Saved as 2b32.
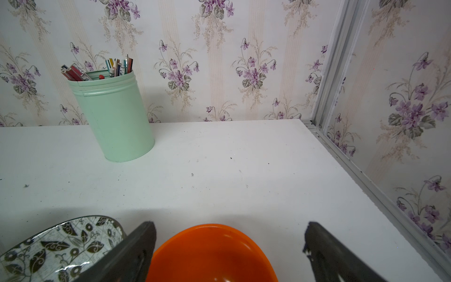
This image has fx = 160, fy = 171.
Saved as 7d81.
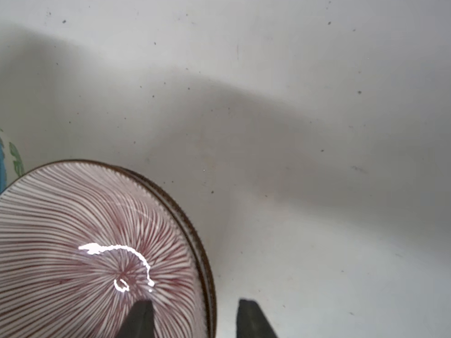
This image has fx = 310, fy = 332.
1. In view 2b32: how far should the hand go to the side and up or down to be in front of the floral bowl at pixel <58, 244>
6.6 inches left, then 2.7 inches down
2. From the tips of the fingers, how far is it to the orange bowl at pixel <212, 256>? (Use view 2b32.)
Approximately 3.4 inches
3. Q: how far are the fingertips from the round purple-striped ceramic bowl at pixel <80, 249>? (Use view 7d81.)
Approximately 3.4 inches
